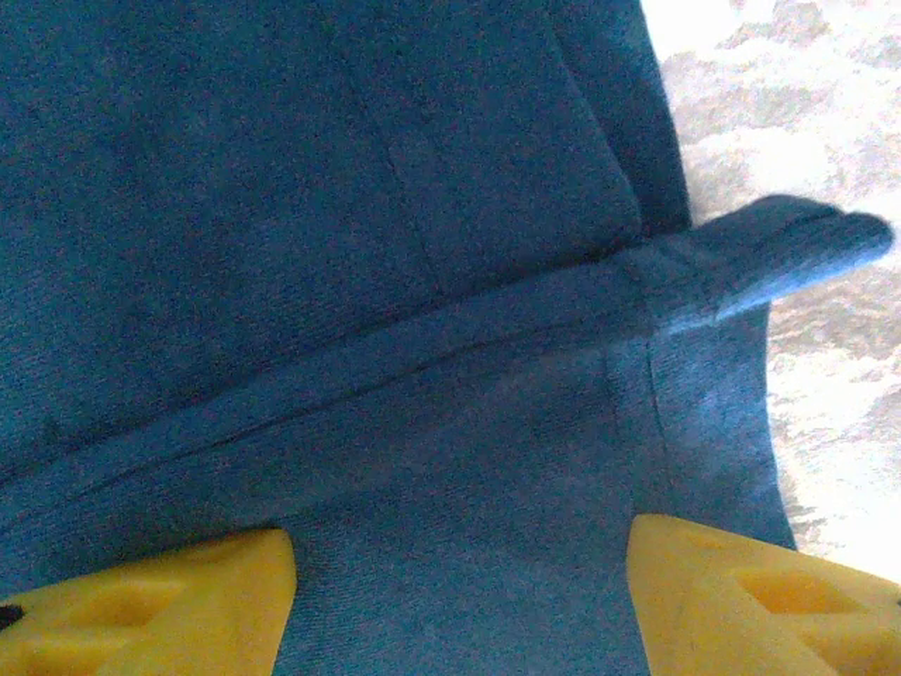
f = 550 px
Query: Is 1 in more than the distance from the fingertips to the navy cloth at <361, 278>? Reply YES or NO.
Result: NO
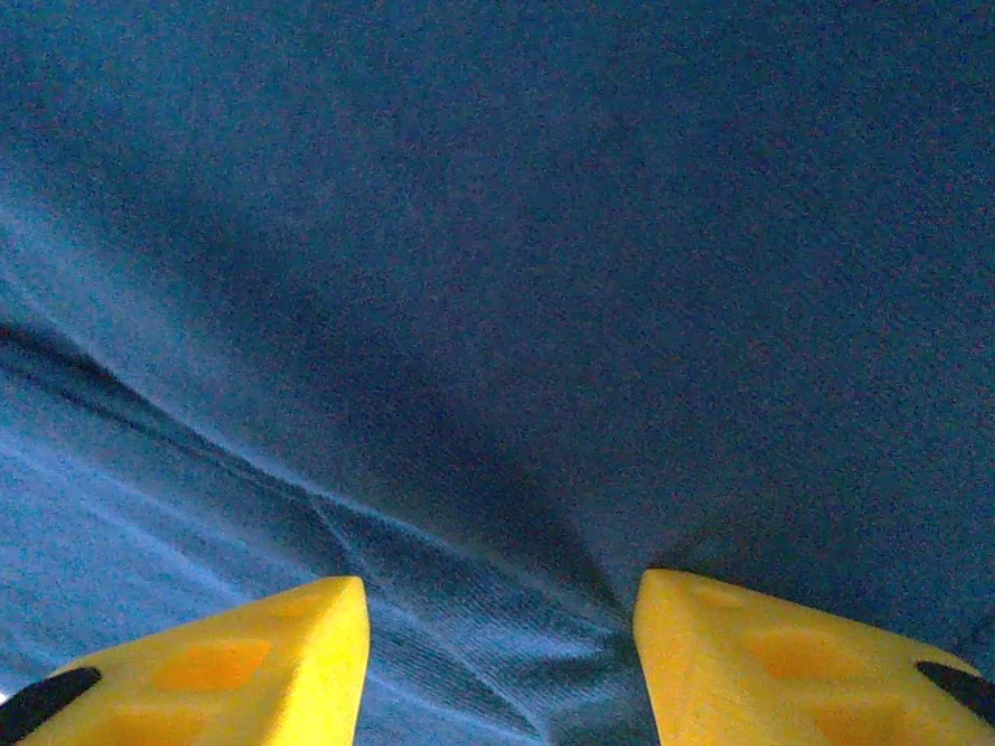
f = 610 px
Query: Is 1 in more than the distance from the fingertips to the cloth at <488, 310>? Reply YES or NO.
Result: NO
